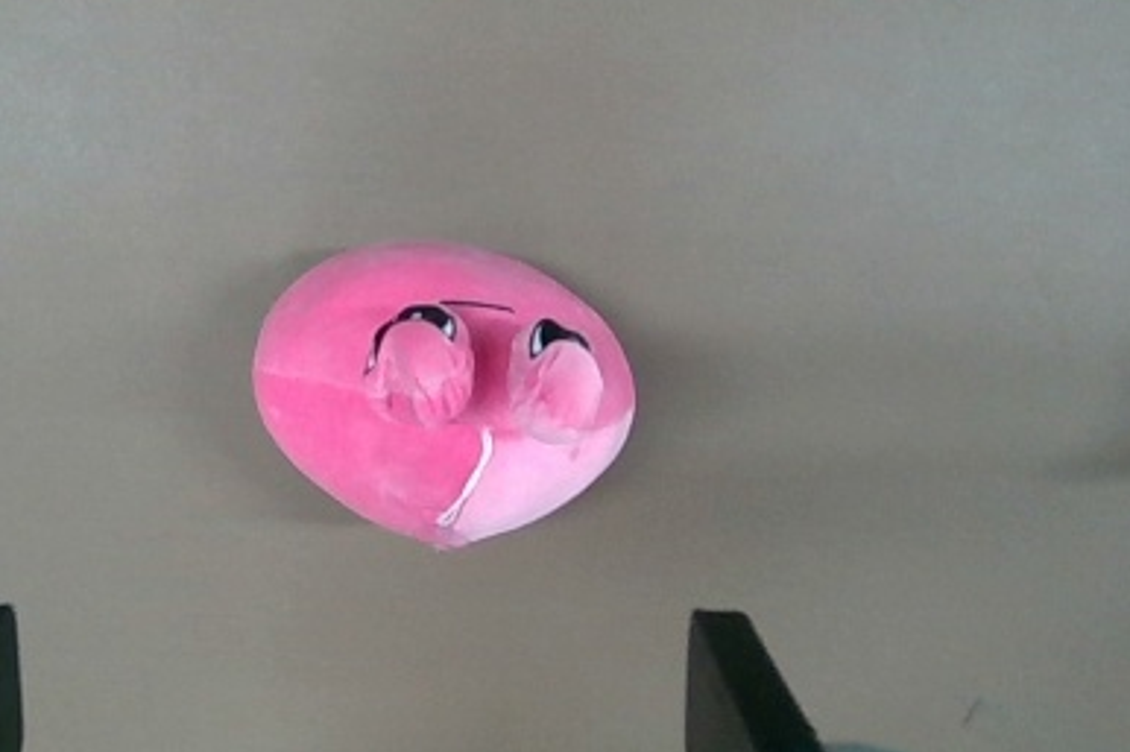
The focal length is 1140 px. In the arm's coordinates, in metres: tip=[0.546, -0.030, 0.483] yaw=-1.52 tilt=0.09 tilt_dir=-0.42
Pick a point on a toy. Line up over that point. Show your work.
Toy: pixel (437, 381)
Where the gripper would land: (371, 394)
Gap right in the picture ≈ 0.027 m
Gap up in the picture ≈ 0.007 m
Picture right, in the arm's axes = (cos(yaw), sin(yaw)) = (cos(-1.52), sin(-1.52)) = (0.051, -0.999)
Picture up, in the arm's axes = (-sin(yaw), cos(yaw)) = (0.999, 0.051)
Move = gap right · picture right + gap up · picture up = 0.027 · (0.051, -0.999) + 0.007 · (0.999, 0.051) = (0.008, -0.027) m
Goal = tip + move = (0.546, -0.030) + (0.008, -0.027) = (0.554, -0.057) m
Distance to move = √(0.008² + (-0.027)²) = 0.028 m
Lined up before the move (within 0.02 m)? 0.028 ≥ 0.02, so no
